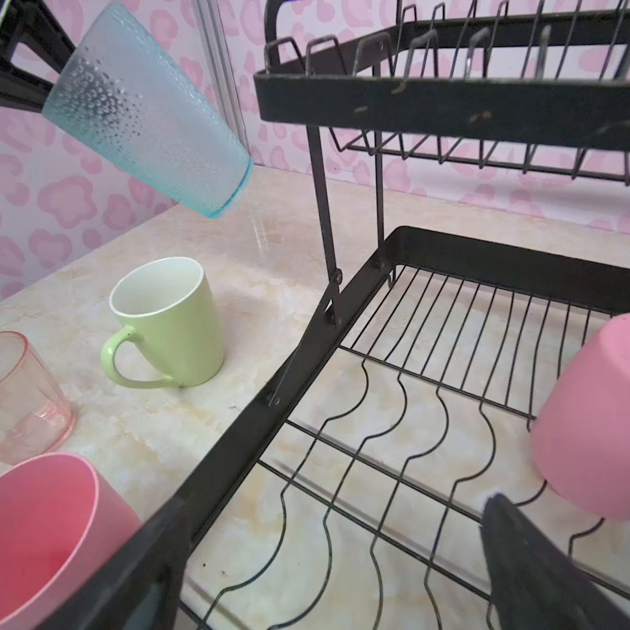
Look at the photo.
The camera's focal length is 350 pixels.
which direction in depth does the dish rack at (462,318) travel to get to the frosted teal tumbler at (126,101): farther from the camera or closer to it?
closer
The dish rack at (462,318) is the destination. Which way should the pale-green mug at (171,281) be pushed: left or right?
right
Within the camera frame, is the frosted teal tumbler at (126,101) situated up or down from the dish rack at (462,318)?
up
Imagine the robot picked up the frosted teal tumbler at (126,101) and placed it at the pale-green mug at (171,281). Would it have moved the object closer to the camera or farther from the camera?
farther
